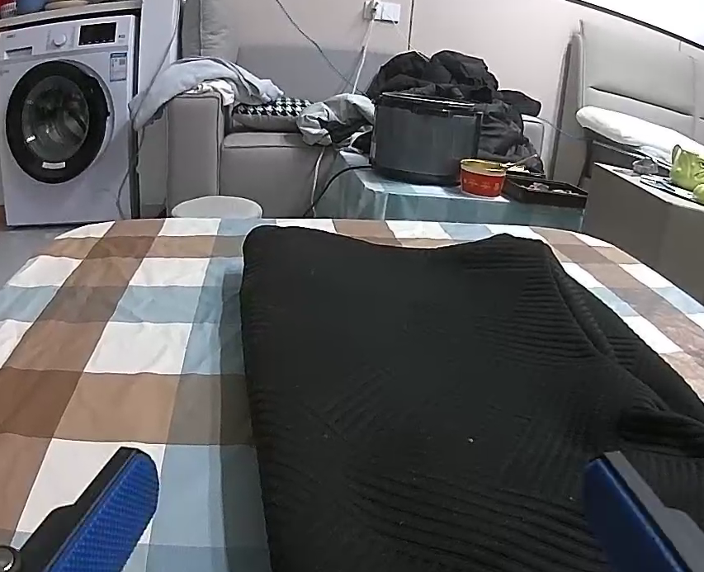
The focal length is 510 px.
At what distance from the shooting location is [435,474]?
0.222 metres

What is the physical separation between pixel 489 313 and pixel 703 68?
4069mm

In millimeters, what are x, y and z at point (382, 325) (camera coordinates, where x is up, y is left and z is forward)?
(-27, -21, 346)

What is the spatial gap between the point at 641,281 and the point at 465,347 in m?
0.373

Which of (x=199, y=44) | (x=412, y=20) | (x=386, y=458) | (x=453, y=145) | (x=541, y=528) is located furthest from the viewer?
(x=412, y=20)

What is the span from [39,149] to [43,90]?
10.63 inches

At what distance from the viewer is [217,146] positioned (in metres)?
1.844

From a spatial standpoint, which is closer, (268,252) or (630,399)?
(630,399)

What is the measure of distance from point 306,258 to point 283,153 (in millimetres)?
1538

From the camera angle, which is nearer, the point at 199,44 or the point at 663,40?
the point at 199,44

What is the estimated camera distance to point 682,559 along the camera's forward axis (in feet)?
0.204

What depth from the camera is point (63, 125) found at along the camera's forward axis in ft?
6.374

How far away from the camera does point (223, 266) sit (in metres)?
0.496

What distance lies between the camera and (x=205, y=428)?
276 mm

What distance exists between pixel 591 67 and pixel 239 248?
3.325m

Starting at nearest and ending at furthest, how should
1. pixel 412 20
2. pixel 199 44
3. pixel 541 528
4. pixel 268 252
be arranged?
pixel 541 528
pixel 268 252
pixel 199 44
pixel 412 20

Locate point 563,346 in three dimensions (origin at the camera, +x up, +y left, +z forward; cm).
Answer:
(-3.9, -14.0, 31.7)

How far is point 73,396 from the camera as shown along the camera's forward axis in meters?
0.287

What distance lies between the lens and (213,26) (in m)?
2.038

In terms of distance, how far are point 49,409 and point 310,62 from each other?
2.514 metres

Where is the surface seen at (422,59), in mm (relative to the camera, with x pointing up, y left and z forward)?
(1213, -369, 2518)

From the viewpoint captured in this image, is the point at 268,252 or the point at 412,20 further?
the point at 412,20

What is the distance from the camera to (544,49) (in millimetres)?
2900
